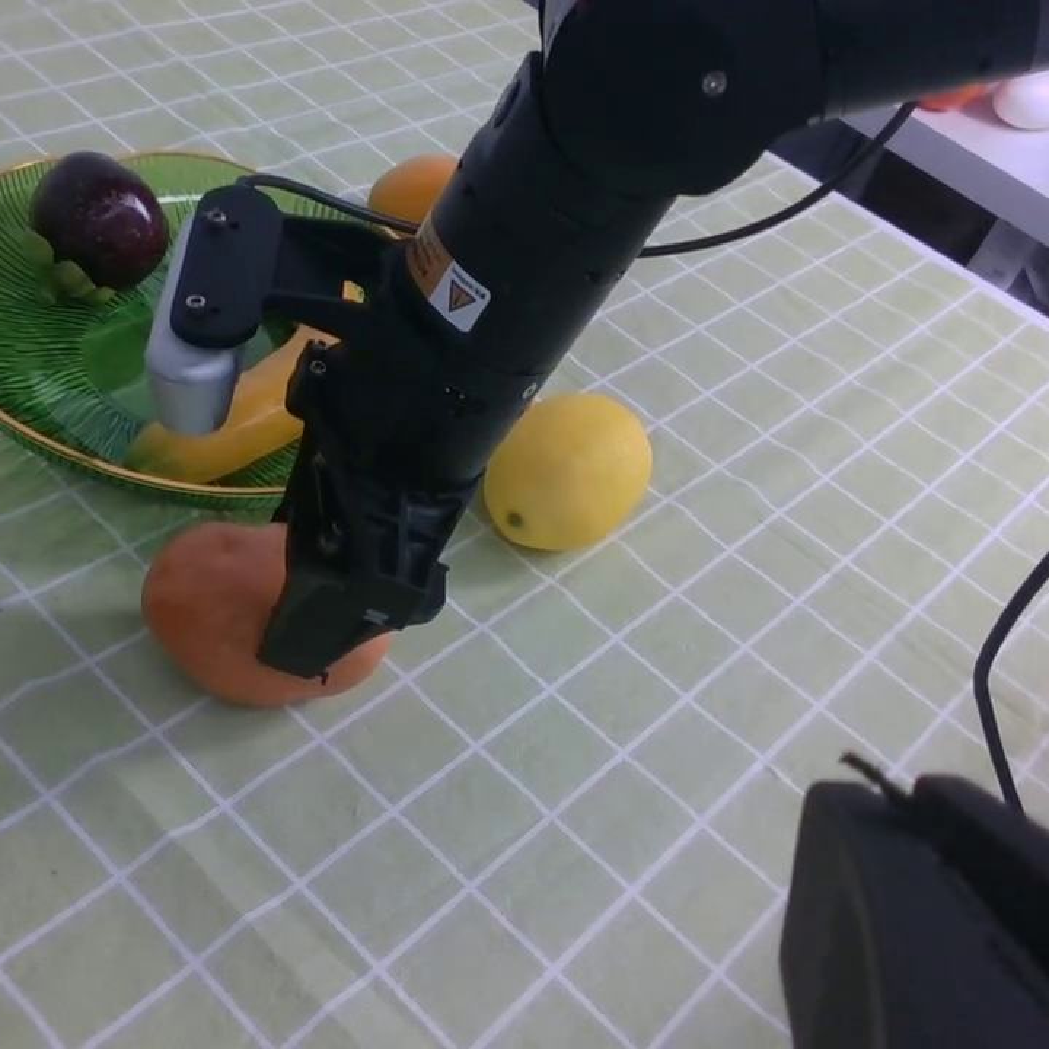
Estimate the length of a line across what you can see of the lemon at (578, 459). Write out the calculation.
Real size ≈ 7.7 cm
Edges: (522, 545), (617, 402)
Size in the image = √((617 − 522)² + (545 − 402)²) = 172 px
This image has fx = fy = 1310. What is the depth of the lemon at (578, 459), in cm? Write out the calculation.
Depth = focal length × real size ÷ size in the image = 1310 × 7.7 ÷ 172 = 58.6 cm
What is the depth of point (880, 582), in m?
0.66
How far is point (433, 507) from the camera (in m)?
0.41
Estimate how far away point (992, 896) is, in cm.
9.6
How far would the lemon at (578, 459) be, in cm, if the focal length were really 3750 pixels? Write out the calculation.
Depth = focal length × real size ÷ size in the image = 3750 × 7.7 ÷ 172 = 167.9 cm
